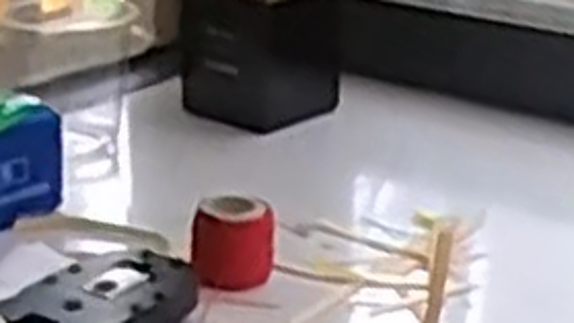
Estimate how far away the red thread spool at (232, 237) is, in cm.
59.9
